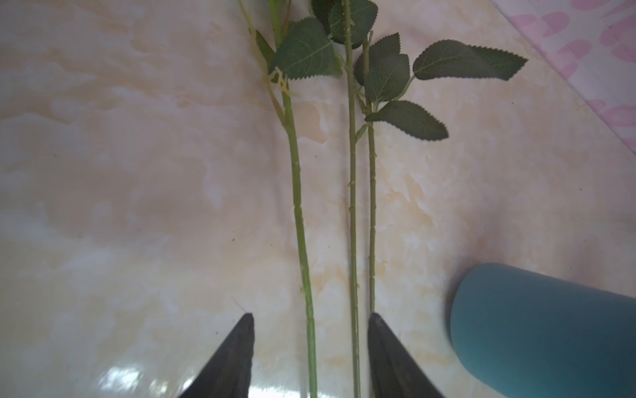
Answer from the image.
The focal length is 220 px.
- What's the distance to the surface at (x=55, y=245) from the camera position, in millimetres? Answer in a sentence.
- The distance between the camera and the surface at (x=55, y=245) comes out to 116mm.
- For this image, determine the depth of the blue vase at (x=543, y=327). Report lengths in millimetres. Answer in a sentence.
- The z-distance from the camera to the blue vase at (x=543, y=327) is 145mm.
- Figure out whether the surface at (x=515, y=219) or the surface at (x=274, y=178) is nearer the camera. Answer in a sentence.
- Looking at the surface at (x=274, y=178) and the surface at (x=515, y=219), the camera sits closer to the surface at (x=274, y=178).
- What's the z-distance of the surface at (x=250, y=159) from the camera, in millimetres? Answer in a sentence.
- From the look of it, the surface at (x=250, y=159) is 151mm from the camera.
